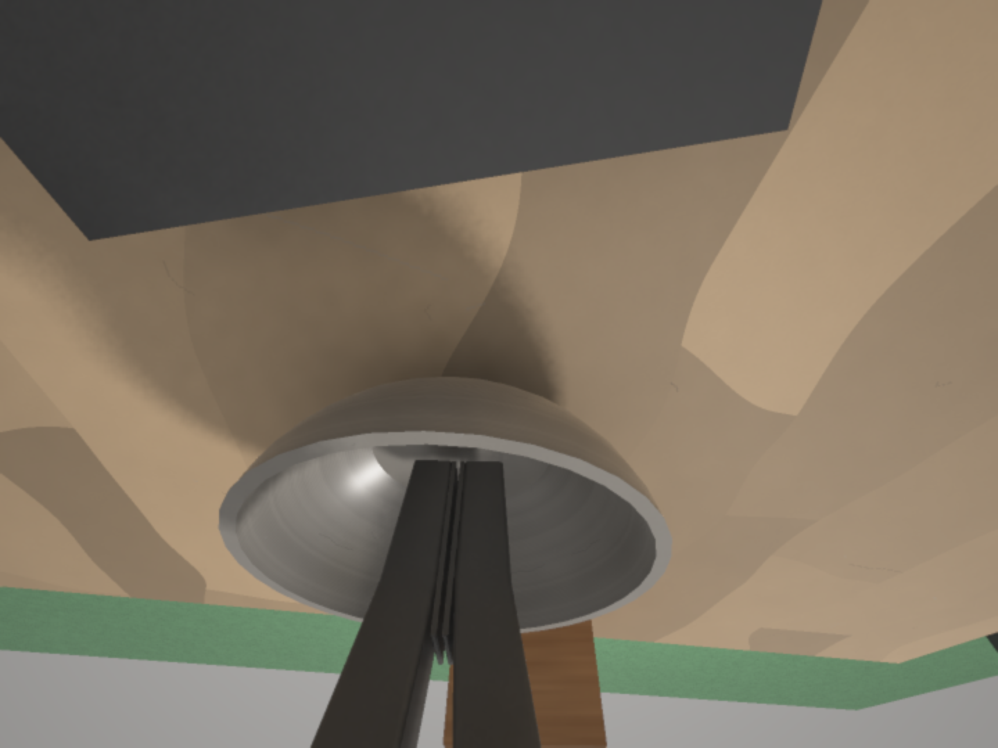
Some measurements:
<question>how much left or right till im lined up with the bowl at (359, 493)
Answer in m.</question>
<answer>0.029 m to the left</answer>
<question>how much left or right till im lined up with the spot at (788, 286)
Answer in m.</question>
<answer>0.065 m to the right</answer>
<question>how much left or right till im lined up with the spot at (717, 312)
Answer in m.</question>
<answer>0.054 m to the right</answer>
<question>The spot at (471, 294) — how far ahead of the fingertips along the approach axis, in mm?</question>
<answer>10 mm</answer>
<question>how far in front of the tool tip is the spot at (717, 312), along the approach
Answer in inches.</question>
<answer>0.4 in</answer>
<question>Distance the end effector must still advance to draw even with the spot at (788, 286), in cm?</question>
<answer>0.9 cm</answer>
